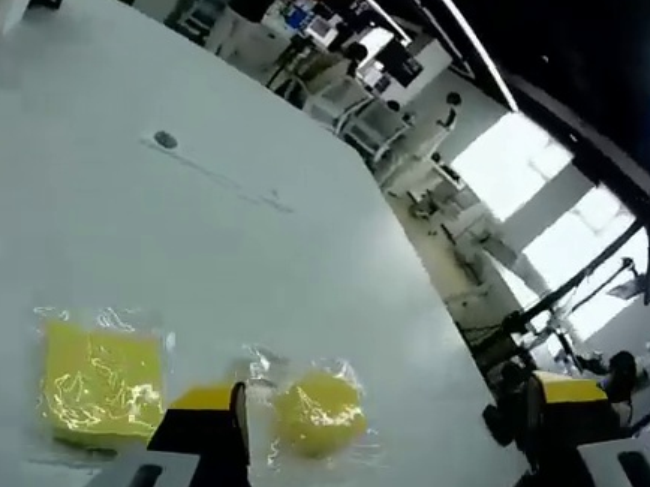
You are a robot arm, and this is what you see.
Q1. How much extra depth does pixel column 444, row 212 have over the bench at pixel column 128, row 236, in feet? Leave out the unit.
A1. 13.6

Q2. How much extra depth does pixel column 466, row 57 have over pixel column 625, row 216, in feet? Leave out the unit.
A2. 6.6

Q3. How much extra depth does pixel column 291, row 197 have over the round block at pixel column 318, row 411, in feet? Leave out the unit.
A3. 1.1

